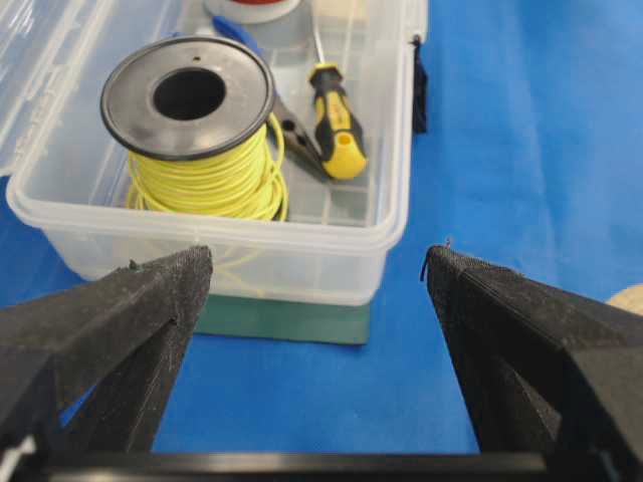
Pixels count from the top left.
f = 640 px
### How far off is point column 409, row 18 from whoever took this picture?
In this image, the depth of point column 409, row 18 is roughly 353 millimetres.

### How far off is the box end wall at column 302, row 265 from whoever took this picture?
In this image, the depth of the box end wall at column 302, row 265 is roughly 292 millimetres.

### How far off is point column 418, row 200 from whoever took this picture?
In this image, the depth of point column 418, row 200 is roughly 371 millimetres.

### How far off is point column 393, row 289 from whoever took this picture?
In this image, the depth of point column 393, row 289 is roughly 337 millimetres.

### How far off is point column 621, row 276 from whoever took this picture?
In this image, the depth of point column 621, row 276 is roughly 341 millimetres.

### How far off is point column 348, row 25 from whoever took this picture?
In this image, the depth of point column 348, row 25 is roughly 459 millimetres.

